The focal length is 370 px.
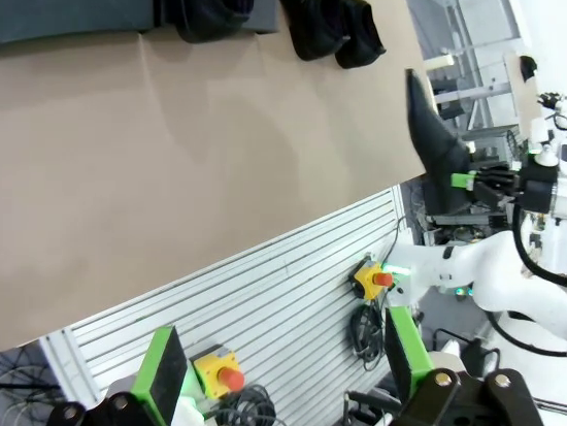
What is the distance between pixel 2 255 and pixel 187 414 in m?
0.39

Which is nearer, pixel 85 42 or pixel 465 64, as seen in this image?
pixel 85 42

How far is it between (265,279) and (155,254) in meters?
0.34

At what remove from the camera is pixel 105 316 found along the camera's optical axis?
22.40 inches

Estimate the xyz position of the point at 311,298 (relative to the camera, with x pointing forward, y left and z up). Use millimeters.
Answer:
(890, -69, -207)

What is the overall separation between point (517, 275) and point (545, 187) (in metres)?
0.39

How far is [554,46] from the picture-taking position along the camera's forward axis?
2.78 meters

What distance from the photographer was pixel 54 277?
1.311 feet

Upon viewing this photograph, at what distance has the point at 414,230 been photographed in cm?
265.6

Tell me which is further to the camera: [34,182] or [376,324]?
[376,324]

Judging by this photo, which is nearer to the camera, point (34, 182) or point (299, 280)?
point (34, 182)

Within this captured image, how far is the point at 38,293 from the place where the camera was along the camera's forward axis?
384mm

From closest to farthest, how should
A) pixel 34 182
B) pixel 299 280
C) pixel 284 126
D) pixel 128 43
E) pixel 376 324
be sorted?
1. pixel 34 182
2. pixel 128 43
3. pixel 284 126
4. pixel 299 280
5. pixel 376 324

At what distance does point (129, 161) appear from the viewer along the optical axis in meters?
0.47

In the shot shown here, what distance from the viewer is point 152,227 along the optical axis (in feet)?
1.62

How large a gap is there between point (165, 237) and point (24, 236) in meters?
0.20

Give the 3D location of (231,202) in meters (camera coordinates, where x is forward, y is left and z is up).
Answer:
(0.581, 0.081, 0.016)

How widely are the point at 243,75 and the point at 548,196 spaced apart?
530mm

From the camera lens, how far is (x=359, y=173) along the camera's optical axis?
0.80m

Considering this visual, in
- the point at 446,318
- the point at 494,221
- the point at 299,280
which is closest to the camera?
the point at 299,280

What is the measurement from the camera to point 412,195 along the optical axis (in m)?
2.67

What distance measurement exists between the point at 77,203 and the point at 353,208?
2.387ft

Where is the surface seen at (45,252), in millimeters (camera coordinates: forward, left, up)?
(394, 291, -47)
